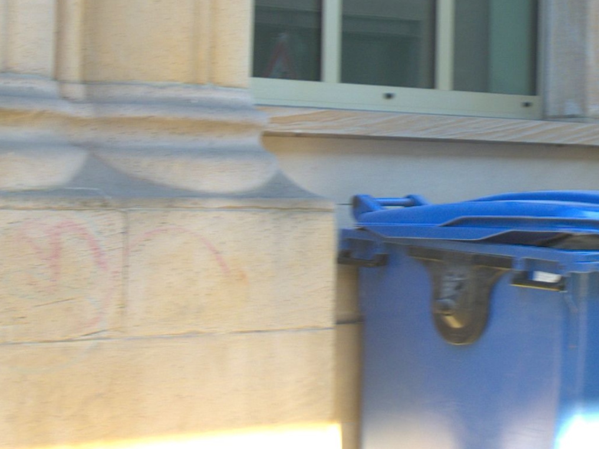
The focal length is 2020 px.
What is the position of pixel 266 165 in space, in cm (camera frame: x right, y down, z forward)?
(-10, -17, 591)

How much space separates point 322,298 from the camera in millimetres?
5917

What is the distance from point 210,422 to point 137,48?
1067 millimetres

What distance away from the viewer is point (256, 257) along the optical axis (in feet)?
18.9

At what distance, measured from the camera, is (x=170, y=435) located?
556cm

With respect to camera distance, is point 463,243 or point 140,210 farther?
point 463,243

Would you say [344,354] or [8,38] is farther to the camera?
[344,354]

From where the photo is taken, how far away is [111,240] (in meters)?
5.41

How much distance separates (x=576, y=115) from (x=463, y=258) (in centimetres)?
184

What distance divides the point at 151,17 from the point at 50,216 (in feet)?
2.41

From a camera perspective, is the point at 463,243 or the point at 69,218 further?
the point at 463,243

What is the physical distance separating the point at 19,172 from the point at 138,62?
60cm

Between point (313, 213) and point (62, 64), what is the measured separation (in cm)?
90

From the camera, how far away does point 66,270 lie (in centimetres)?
528

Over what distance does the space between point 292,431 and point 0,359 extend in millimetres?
1052

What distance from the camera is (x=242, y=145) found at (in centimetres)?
578

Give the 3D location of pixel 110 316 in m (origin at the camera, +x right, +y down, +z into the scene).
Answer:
(-0.51, 0.24, 5.42)

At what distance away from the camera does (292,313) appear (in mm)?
5849

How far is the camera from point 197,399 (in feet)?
18.5

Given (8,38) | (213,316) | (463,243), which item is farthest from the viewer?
(463,243)

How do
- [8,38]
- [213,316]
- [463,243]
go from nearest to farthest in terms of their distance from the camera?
[8,38]
[213,316]
[463,243]

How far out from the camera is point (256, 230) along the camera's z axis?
574 centimetres

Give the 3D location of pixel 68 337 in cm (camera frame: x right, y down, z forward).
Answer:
(-61, 30, 531)
